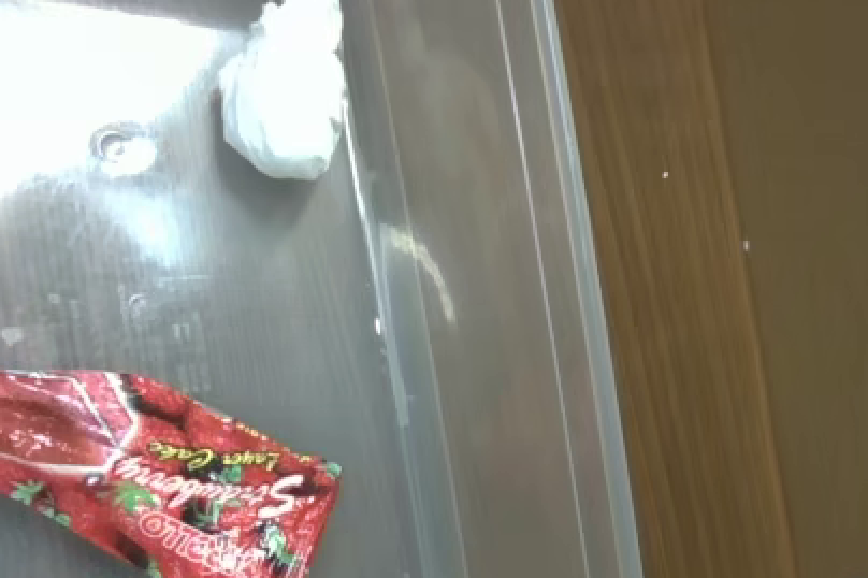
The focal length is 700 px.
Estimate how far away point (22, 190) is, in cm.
20.3
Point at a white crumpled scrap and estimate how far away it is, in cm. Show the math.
Pixel: (286, 91)
Endpoints: (220, 81), (344, 81)
Apparent span = 344 − 220 = 124 px
Actual span ≈ 4.2 cm
Depth = focal length × actual span / apparent span = 700 × 4.2 / 124 = 23.7 cm
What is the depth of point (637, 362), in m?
0.360
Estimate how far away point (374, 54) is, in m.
0.269
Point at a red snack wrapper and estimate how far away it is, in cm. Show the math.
Pixel: (69, 467)
Endpoints: (36, 508), (101, 370)
Apparent span = √((101 − 36)² + (508 − 370)²) = 153 px
Actual span ≈ 4.1 cm
Depth = focal length × actual span / apparent span = 700 × 4.1 / 153 = 18.8 cm
